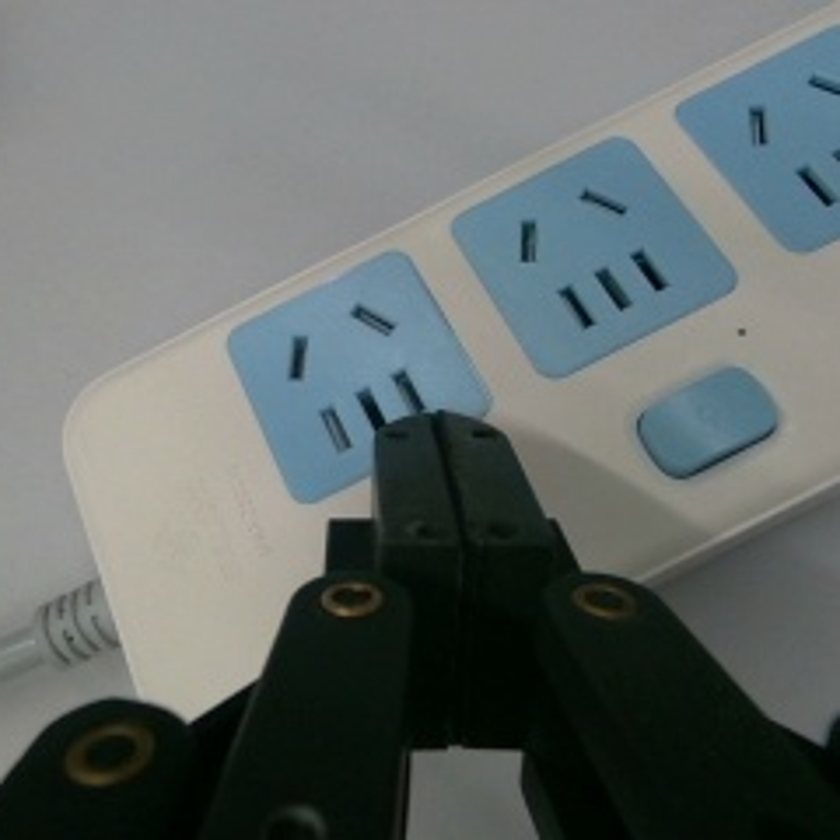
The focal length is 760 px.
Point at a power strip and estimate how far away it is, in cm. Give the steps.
Pixel: (596, 334)
Opposite edges: (498, 175), (690, 560)
Apparent span = √((690 - 498)² + (560 - 175)²) = 430 px
Real span ≈ 6.9 cm
Distance = focal length · real span / apparent span = 760 · 6.9 / 430 = 12.2 cm
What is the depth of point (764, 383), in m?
0.108
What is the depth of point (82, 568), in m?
0.148
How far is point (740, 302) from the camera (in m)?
0.113
